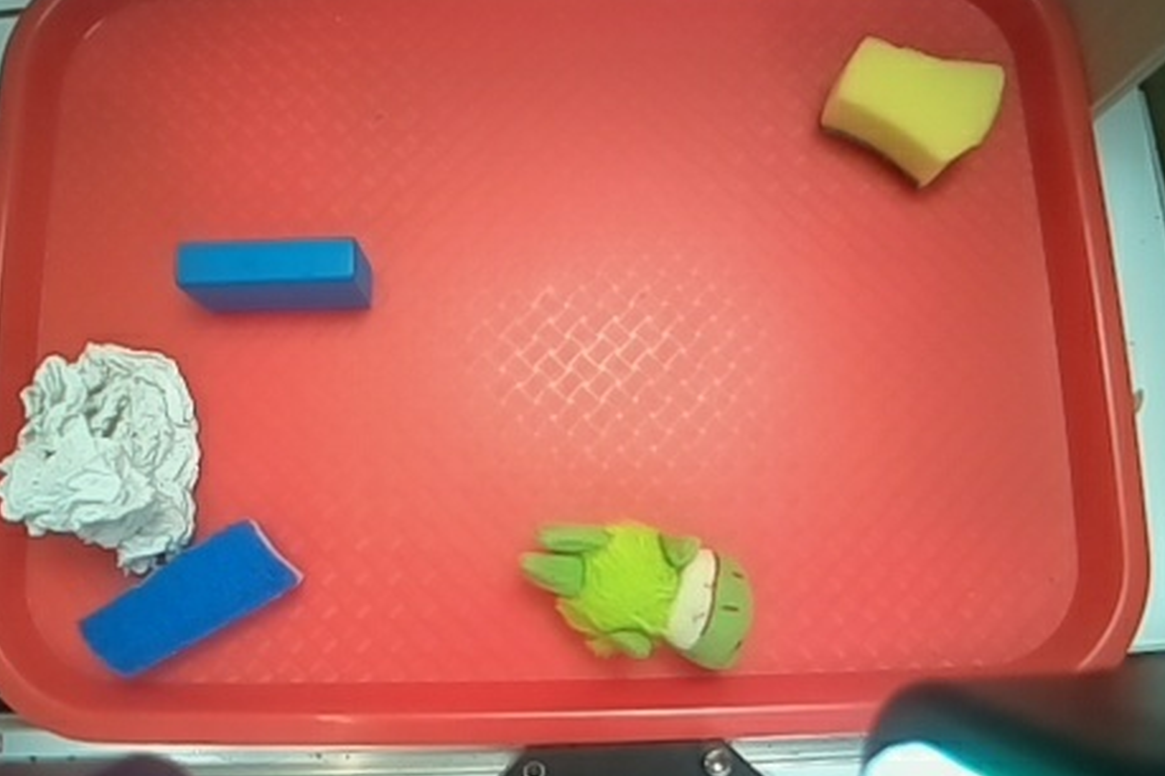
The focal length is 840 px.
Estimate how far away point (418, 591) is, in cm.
28.8
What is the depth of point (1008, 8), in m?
0.31
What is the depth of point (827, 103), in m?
0.29
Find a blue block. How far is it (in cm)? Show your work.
Location: (230, 576)
Opposite edges: (94, 650), (274, 550)
Size in pixels = √((274 − 94)² + (650 − 550)²) = 206 px
True size ≈ 6.9 cm
Distance = focal length × true size / size in pixels = 840 × 6.9 / 206 = 28.1 cm
